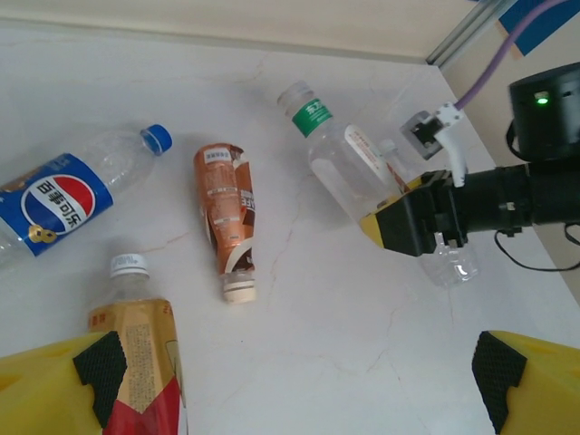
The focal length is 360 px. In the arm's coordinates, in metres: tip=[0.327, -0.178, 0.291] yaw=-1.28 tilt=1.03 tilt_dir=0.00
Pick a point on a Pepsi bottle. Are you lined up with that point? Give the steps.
Pepsi bottle: pixel (55, 201)
Going straight down, the gripper lands at: (174, 395)
Gap right in the image: about -0.116 m
Gap up in the image: about 0.139 m
Image right, in the arm's axes = (cos(yaw), sin(yaw)) = (cos(-1.28), sin(-1.28)) = (0.287, -0.958)
Image up, in the arm's axes = (-sin(yaw), cos(yaw)) = (0.958, 0.287)
Move = gap right * image right + gap up * image up = -0.116 * (0.287, -0.958) + 0.139 * (0.958, 0.287) = (0.100, 0.151) m
Goal = tip + move = (0.327, -0.178) + (0.100, 0.151) = (0.427, -0.027) m
Distance to move = sqrt(0.100^2 + 0.151^2) = 0.181 m
Lined up (within 0.02 m)? 0.181 >= 0.02, so no
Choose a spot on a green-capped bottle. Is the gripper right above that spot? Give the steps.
Green-capped bottle: pixel (338, 156)
Going straight down, the gripper lands at: (174, 395)
Gap right in the image: about 0.126 m
Gap up in the image: about 0.224 m
Image right, in the arm's axes = (cos(yaw), sin(yaw)) = (cos(-1.28), sin(-1.28)) = (0.287, -0.958)
Image up, in the arm's axes = (-sin(yaw), cos(yaw)) = (0.958, 0.287)
Move = gap right * image right + gap up * image up = 0.126 * (0.287, -0.958) + 0.224 * (0.958, 0.287) = (0.251, -0.056) m
Goal = tip + move = (0.327, -0.178) + (0.251, -0.056) = (0.578, -0.234) m
Distance to move = sqrt(0.251^2 + (-0.056)^2) = 0.257 m
Lined up (within 0.02 m)? 0.257 >= 0.02, so no
